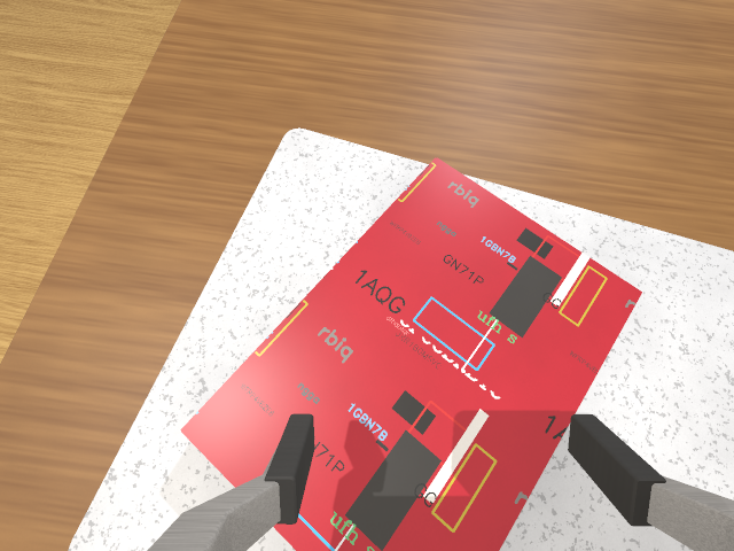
- How far away from the viewer does pixel (x=442, y=411) sit? Tell me briefly.
- About 16.4 centimeters from the camera.
- Between pixel (x=114, y=38) and pixel (x=216, y=431), which is nearer the lens? Tell me briefly.
- Pixel (x=216, y=431), it seems.
- So how far away from us is the book at (x=424, y=374) in this picture? Tell me briefly.
- 17.0 centimeters, roughly.
- From this vantage point, how far off is pixel (x=723, y=277)? Tell me briefly.
- About 21.7 centimeters from the camera.
